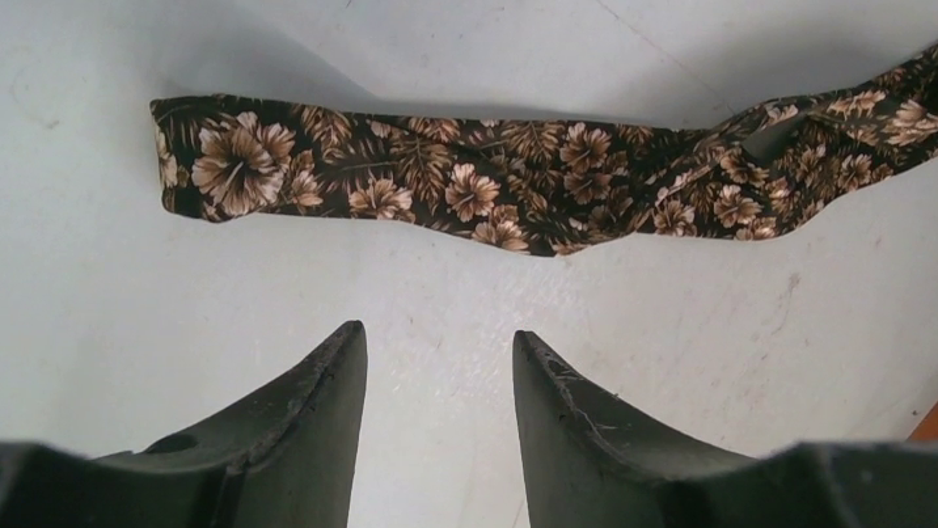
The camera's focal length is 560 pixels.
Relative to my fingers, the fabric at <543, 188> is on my right.
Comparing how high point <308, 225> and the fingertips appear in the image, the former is higher.
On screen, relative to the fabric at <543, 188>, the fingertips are lower.
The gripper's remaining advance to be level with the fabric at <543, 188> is 4.2 in.
